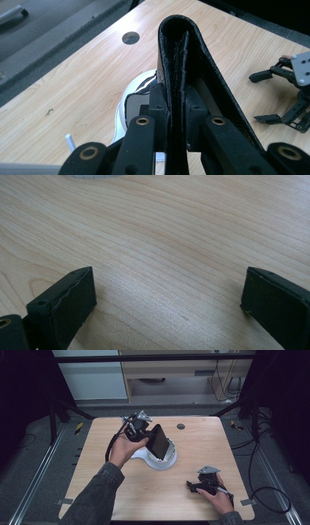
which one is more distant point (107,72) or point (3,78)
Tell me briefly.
That would be point (3,78).
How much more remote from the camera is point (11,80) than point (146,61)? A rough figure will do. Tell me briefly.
708 mm.
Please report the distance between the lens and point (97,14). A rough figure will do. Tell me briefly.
That's 1371 mm.
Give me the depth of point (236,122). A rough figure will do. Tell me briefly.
94 mm or so.
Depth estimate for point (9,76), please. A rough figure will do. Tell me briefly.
The camera is 1121 mm from point (9,76).
